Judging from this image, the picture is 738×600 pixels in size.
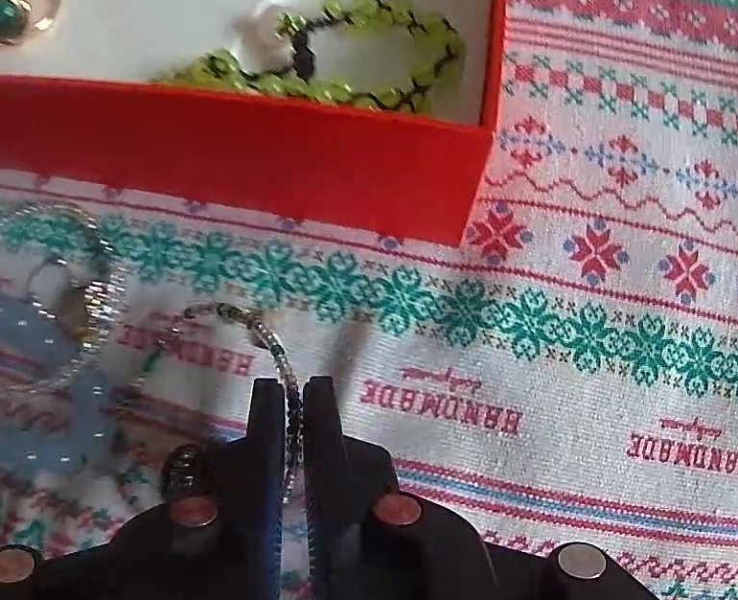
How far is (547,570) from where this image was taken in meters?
0.075

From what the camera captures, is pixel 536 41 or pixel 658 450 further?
pixel 536 41

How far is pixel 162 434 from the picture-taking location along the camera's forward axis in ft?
0.489

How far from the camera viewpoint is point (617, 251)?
0.515 feet

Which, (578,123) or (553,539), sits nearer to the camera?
(553,539)

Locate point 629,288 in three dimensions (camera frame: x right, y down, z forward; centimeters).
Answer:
(7.3, -0.2, 15.4)

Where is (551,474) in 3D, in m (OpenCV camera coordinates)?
(0.047, 0.045, 0.142)

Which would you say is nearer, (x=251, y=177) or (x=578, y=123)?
(x=251, y=177)

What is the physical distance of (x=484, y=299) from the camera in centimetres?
15.5

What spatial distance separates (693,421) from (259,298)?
0.126m

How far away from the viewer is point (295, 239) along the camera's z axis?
0.531 ft

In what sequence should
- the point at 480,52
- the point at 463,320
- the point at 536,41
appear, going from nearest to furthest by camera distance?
the point at 480,52
the point at 463,320
the point at 536,41

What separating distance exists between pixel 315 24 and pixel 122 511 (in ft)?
0.451

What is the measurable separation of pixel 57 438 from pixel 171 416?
0.035m

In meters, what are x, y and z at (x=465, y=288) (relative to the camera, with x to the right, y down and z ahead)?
(0.026, -0.003, 0.157)

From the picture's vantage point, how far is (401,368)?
15.2 cm

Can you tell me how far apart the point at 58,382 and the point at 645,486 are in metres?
0.165

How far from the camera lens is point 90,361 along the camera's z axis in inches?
6.09

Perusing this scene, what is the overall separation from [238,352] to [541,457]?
0.084m

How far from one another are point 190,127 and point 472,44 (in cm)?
7.0

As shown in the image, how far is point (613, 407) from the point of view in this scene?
5.73 inches

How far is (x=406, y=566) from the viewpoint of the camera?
78mm

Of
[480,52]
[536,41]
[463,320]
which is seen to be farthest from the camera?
[536,41]
